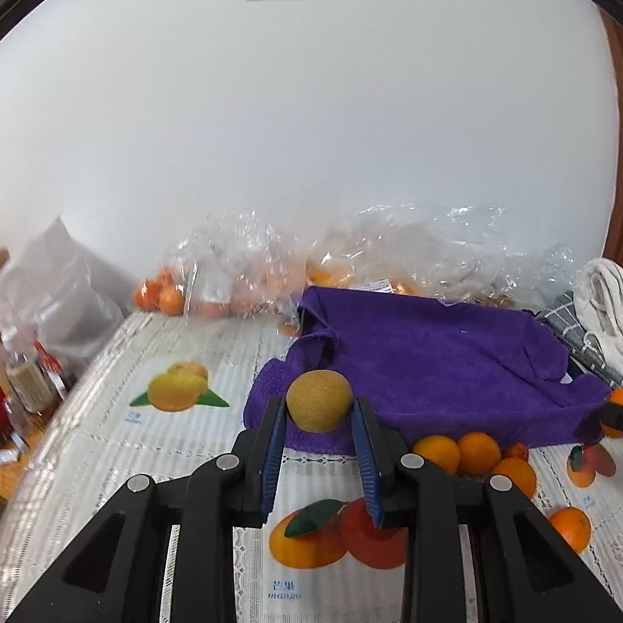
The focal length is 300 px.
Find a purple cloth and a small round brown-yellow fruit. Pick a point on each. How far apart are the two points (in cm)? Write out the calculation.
Purple cloth: at (456, 370), depth ≈ 28.8 cm
Small round brown-yellow fruit: at (319, 398), depth ≈ 11.8 cm
Offset in the image plane ≈ 14.5 cm
Depth offset = 28.8 - 11.8 = 17.0 cm
Total distance = √(offset in the image plane² + depth offset²) = √(14.5² + 17.0²) = 22.3 cm
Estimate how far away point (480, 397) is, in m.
0.251
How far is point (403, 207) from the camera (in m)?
0.399
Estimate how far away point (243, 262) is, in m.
0.339
